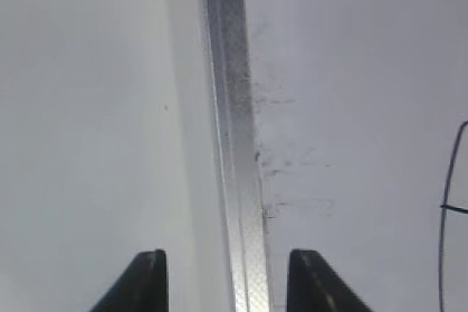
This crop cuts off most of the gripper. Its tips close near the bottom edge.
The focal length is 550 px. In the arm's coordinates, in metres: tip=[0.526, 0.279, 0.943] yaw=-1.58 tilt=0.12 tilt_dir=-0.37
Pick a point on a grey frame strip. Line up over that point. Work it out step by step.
Grey frame strip: pixel (246, 254)
Spot straight below the gripper: (213, 149)
Error right in the image ~ 0.016 m
Error up in the image ~ -0.051 m
Image right, in the arm's axes = (cos(yaw), sin(yaw)) = (cos(-1.58), sin(-1.58)) = (-0.009, -1.000)
Image up, in the arm's axes = (-sin(yaw), cos(yaw)) = (1.000, -0.009)
Move = error right * image right + error up * image up = 0.016 * (-0.009, -1.000) + (-0.051) * (1.000, -0.009) = (-0.051, -0.016) m
Goal = tip + move = (0.526, 0.279) + (-0.051, -0.016) = (0.475, 0.263) m
Distance to move = sqrt((-0.051)**2 + (-0.016)**2) = 0.053 m
Lined up to begin with (within 0.02 m)? 0.053 >= 0.02, so no
